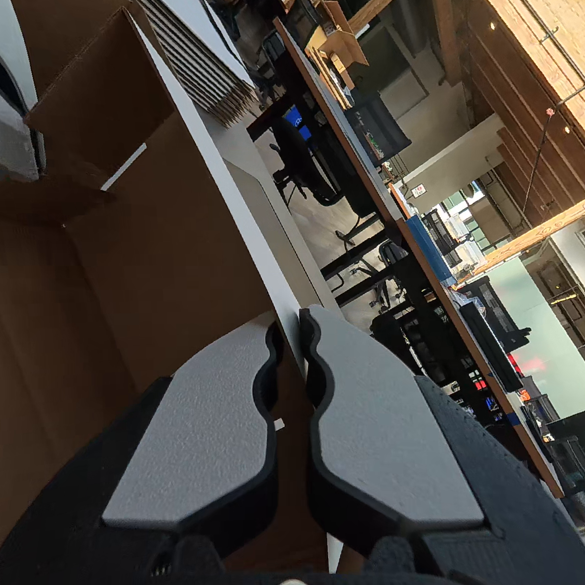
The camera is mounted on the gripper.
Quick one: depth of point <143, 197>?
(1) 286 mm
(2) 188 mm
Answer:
2
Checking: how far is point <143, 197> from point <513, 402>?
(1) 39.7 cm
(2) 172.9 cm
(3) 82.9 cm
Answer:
2
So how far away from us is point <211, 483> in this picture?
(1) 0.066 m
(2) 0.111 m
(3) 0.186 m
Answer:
1
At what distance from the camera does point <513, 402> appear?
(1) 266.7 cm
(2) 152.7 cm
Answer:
2
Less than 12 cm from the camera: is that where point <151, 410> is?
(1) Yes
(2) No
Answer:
1
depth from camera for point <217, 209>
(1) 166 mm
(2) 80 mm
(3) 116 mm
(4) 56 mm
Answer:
1
